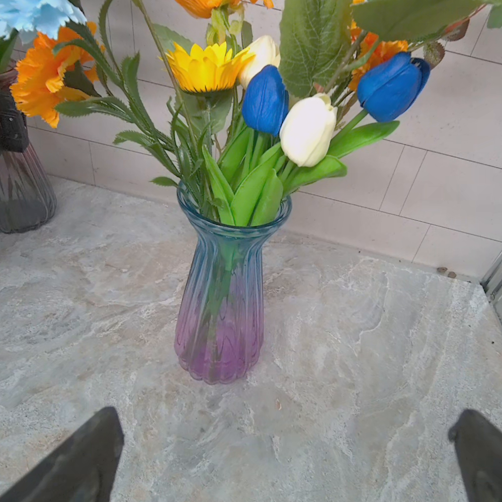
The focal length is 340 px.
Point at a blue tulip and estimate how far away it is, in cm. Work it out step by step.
Pixel: (392, 83)
Endpoints: (377, 67), (413, 102)
Apparent size = √((413 - 377)² + (102 - 67)²) = 50 px
Actual size ≈ 3.1 cm
Depth = focal length × actual size / apparent size = 340 × 3.1 / 50 = 21.1 cm
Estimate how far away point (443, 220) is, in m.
0.597
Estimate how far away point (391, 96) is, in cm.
21.1
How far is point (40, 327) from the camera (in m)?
0.410
